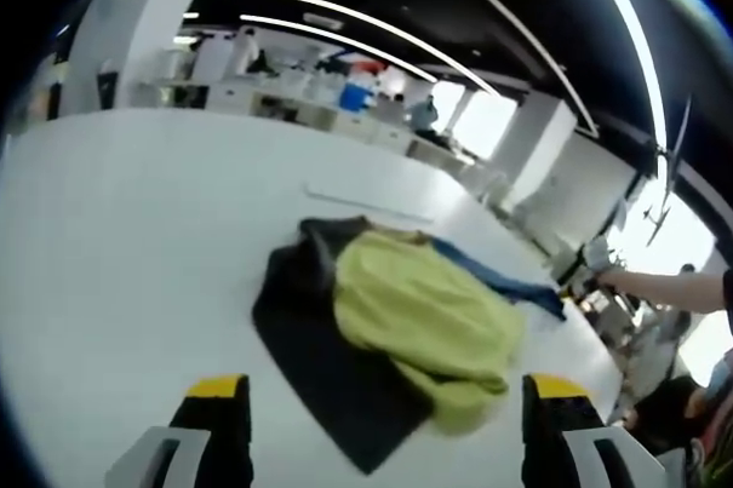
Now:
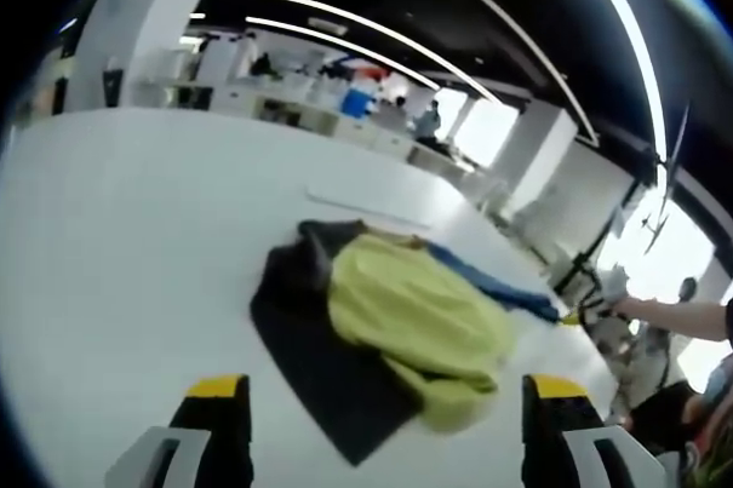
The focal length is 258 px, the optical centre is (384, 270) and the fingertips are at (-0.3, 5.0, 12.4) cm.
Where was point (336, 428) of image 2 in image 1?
[342, 432]
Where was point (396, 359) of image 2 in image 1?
[405, 361]
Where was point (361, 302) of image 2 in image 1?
[367, 302]
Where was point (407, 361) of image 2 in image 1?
[416, 363]
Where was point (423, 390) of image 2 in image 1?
[433, 393]
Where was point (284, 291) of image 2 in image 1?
[287, 293]
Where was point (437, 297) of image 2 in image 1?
[444, 294]
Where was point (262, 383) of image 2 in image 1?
[265, 386]
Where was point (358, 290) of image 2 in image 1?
[363, 289]
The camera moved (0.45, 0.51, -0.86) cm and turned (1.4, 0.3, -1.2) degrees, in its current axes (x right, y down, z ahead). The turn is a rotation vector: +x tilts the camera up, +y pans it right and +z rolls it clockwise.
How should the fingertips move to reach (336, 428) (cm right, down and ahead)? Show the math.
Match in image 1: (342, 432)
Lens distortion: too large to triangulate
Depth by eye ~ 17.1 cm
Right of the camera ~ -3.8 cm
Down from the camera ~ 12.4 cm
From the fingertips = (right, down, depth) - fingertips = (-3.8, 12.4, 17.1) - (-0.3, 5.0, 12.4) = (-3.5, 7.4, 4.7) cm
Between the fingers? no
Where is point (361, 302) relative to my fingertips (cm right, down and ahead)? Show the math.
Match in image 1: (367, 302)
Lens distortion: small
Corrected for the turn = (367, 302) rotated by (-1.4, -0.3, 1.2) degrees = (365, 308)
Parallax in y = 308 - 302 = 6 px, too small to triangulate
Depth by eye ~ 27.2 cm
Right of the camera = (x - centre x) * depth / focal length = (361 - 384) * 27.2 / 258 = -2.4 cm
Down from the camera = (y - centre y) * depth / focal length = (302 - 270) * 27.2 / 258 = 3.4 cm
From the fingertips = (right, down, depth) - fingertips = (-2.4, 3.4, 27.2) - (-0.3, 5.0, 12.4) = (-2.1, -1.6, 14.8) cm
Between the fingers? no
